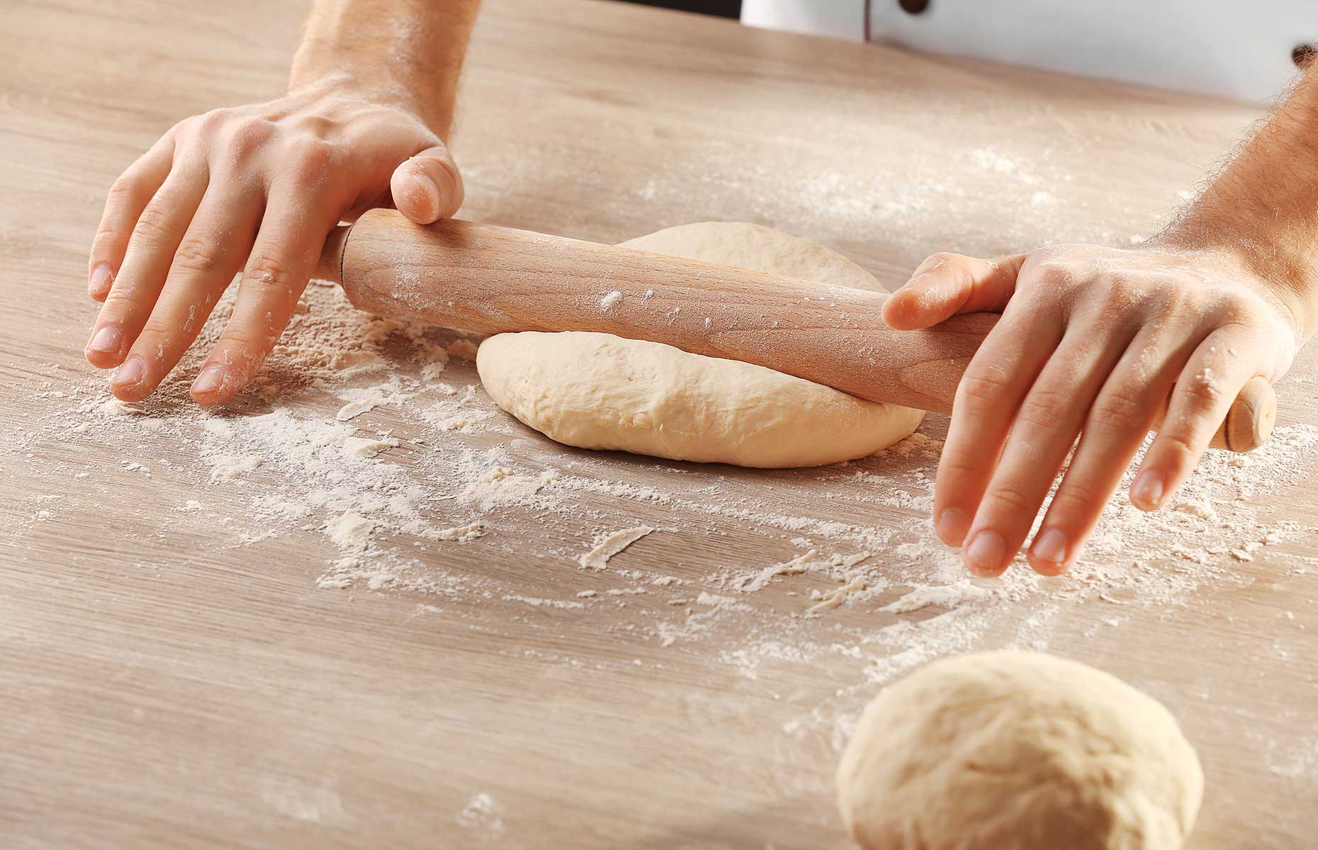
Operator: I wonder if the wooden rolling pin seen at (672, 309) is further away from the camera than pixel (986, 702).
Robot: yes
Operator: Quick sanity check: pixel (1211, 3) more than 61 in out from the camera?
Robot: no
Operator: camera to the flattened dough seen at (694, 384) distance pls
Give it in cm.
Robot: Its depth is about 62.1 cm.
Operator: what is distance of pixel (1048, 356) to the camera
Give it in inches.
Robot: Close to 22.1 in.
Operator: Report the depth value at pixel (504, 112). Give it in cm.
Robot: The camera is 92.1 cm from pixel (504, 112).
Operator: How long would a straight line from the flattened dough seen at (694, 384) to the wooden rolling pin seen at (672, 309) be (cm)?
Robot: 3.5 cm or so.
